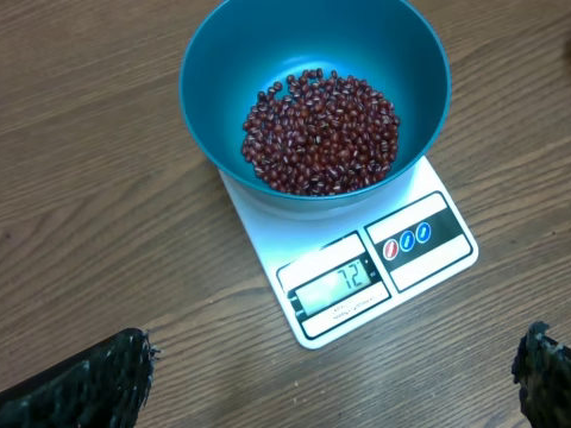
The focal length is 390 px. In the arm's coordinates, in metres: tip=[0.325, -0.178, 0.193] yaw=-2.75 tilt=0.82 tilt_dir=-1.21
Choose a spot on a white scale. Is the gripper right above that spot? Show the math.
White scale: pixel (355, 268)
Going straight down, the gripper lands at: (328, 356)
Error right in the picture ~ 0.019 m
Error up in the picture ~ 0.061 m
Picture right, in the arm's axes = (cos(yaw), sin(yaw)) = (cos(-2.75), sin(-2.75)) = (-0.924, -0.382)
Picture up, in the arm's axes = (-sin(yaw), cos(yaw)) = (0.382, -0.924)
Move = error right * picture right + error up * picture up = 0.019 * (-0.924, -0.382) + 0.061 * (0.382, -0.924) = (0.006, -0.064) m
Goal = tip + move = (0.325, -0.178) + (0.006, -0.064) = (0.331, -0.242) m
Distance to move = sqrt(0.006**2 + (-0.064)**2) = 0.064 m
Lined up (within 0.02 m)? 0.064 >= 0.02, so no
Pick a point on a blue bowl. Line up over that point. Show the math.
Blue bowl: pixel (314, 102)
Going straight down, the gripper lands at: (328, 356)
Error right in the picture ~ -0.014 m
Error up in the picture ~ 0.183 m
Picture right, in the arm's axes = (cos(yaw), sin(yaw)) = (cos(-2.75), sin(-2.75)) = (-0.924, -0.382)
Picture up, in the arm's axes = (-sin(yaw), cos(yaw)) = (0.382, -0.924)
Move = error right * picture right + error up * picture up = -0.014 * (-0.924, -0.382) + 0.183 * (0.382, -0.924) = (0.083, -0.164) m
Goal = tip + move = (0.325, -0.178) + (0.083, -0.164) = (0.408, -0.342) m
Distance to move = sqrt(0.083**2 + (-0.164)**2) = 0.184 m
Already lined up (within 0.02 m)? 0.184 >= 0.02, so no
